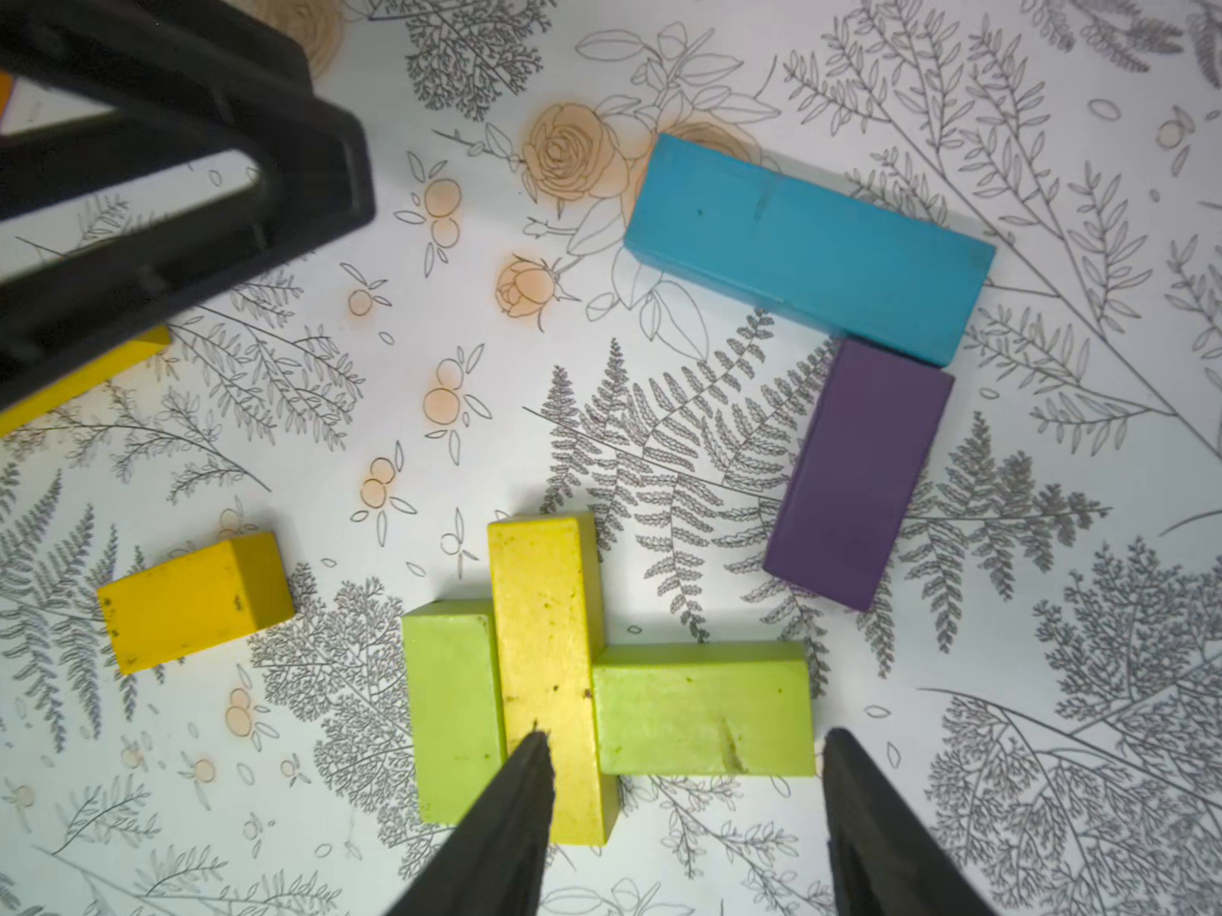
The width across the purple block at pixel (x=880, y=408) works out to 2.8cm.
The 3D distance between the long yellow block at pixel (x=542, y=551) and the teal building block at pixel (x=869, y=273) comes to 11.1cm.
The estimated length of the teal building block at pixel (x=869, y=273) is 8.8cm.
